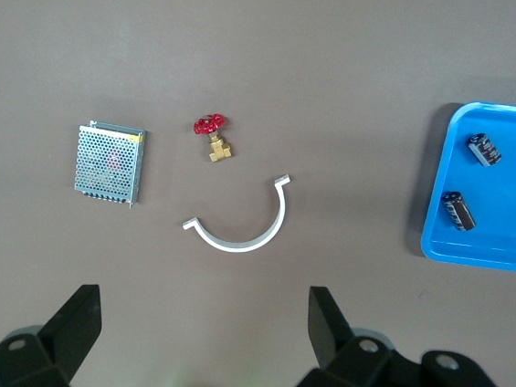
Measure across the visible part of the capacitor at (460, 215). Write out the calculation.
Real size ≈ 6.5 cm
Opposite edges: (449, 192), (467, 229)
Apparent size = √((467 − 449)² + (229 − 192)²) = 41 px
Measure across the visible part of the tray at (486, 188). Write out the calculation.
Real size ≈ 26.7 cm
Opposite edges: (468, 104), (468, 265)
Apparent size = 265 − 104 = 161 px
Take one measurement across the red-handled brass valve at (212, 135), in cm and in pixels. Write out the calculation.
Real size ≈ 7.2 cm
Opposite edges: (206, 116), (221, 158)
Apparent size = √((221 − 206)² + (158 − 116)²) = 45 px
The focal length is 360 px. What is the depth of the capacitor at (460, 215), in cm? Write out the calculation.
Distance from the camera = focal length × real size / apparent size = 360 × 6.5 / 41 = 57.1 cm
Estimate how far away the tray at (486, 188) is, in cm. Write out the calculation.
Distance from the camera = focal length × real size / apparent size = 360 × 26.7 / 161 = 59.7 cm
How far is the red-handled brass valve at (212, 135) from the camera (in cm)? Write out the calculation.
Distance from the camera = focal length × real size / apparent size = 360 × 7.2 / 45 = 57.6 cm
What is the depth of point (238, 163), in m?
0.60
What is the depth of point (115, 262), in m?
0.66
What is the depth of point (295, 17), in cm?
55.1
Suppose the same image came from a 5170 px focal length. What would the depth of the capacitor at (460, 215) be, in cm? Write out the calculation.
Distance from the camera = focal length × real size / apparent size = 5170 × 6.5 / 41 = 819.6 cm
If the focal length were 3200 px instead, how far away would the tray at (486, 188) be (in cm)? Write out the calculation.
Distance from the camera = focal length × real size / apparent size = 3200 × 26.7 / 161 = 530.7 cm
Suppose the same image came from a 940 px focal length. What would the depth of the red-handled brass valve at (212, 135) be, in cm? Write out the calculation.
Distance from the camera = focal length × real size / apparent size = 940 × 7.2 / 45 = 150.4 cm
